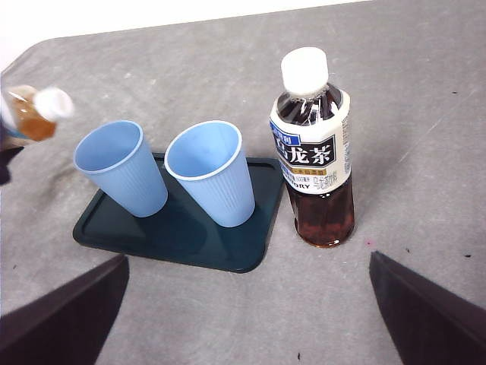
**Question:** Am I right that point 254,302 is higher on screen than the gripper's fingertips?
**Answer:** No.

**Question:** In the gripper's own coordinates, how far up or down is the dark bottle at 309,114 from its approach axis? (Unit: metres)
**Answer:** For the arm to point straight at the dark bottle at 309,114, its up/down shift in the end effector's frame is 0.029 metres up.

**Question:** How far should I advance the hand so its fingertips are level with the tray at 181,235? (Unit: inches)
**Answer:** Approximately 10.3 inches.

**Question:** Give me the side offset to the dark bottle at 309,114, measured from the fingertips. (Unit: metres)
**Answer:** For the dark bottle at 309,114: 0.042 metres to the right.

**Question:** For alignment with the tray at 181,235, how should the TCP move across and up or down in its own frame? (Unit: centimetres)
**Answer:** The in-plane displacement from the gripper axis to the tray at 181,235 amounts to 8.3 centimetres to the left and 14.1 centimetres down.

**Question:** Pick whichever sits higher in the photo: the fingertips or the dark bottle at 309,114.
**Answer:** The dark bottle at 309,114 is higher in the photo.

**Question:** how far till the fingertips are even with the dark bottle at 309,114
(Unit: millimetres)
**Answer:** 138 millimetres in the pointing direction.

